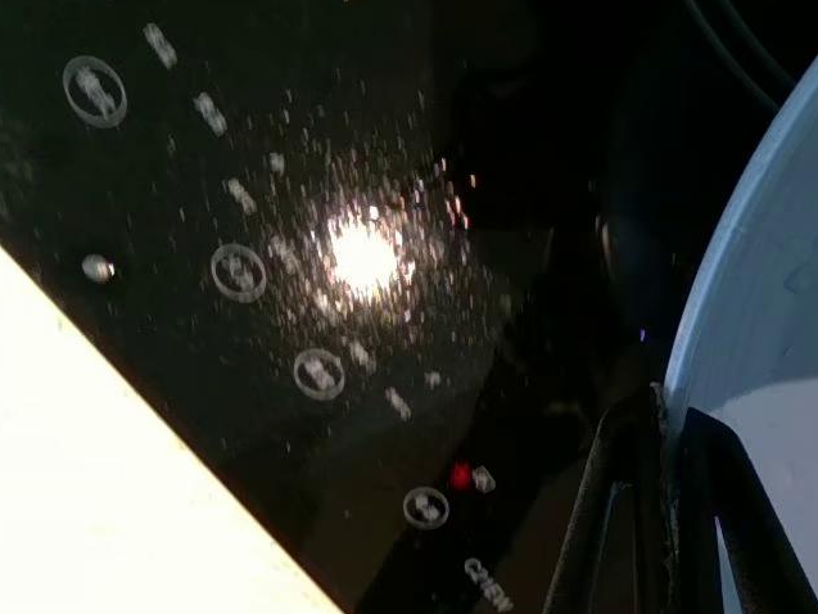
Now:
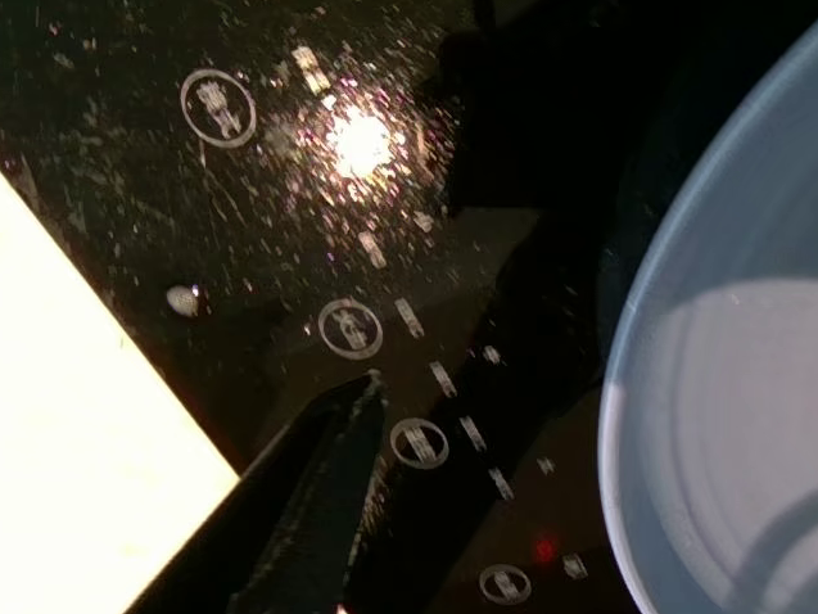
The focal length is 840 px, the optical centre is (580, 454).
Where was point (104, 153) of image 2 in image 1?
[13, 146]
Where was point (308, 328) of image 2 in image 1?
[203, 277]
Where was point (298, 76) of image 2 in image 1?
[150, 54]
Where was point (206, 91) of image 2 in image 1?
[81, 76]
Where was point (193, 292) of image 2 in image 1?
[103, 259]
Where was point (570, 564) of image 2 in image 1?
[479, 479]
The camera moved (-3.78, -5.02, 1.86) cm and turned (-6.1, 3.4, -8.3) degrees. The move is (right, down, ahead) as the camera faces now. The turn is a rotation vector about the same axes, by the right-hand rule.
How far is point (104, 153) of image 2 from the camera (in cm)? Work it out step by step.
In image 1: (13, 146)
Lens distortion: small
With the camera's turn undone = (13, 146) rotated by (6.1, -3.4, 8.3) degrees = (-33, -68)
Disparity in y = -68 - 153 = -221 px
Pixels from centre = -68 - 454 = -522 px
Depth = (focal length * move down - pixels from centre * move ahead) / disparity = (840 * (-5.02) - (-522) * 1.86) / (-221) = (-4216.8 - (-970.92)) / (-221) = -3245.88 / (-221) = 14.7 cm
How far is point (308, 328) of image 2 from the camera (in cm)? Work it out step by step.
In image 1: (203, 277)
Lens distortion: small
With the camera's turn undone = (203, 277) rotated by (6.1, -3.4, 8.3) degrees = (166, 114)
Disparity in y = 114 - 328 = -214 px
Pixels from centre = 114 - 454 = -340 px
Depth = (focal length * move down - pixels from centre * move ahead) / disparity = (840 * (-5.02) - (-340) * 1.86) / (-214) = (-4216.8 - (-632.4)) / (-214) = -3584.4 / (-214) = 16.7 cm
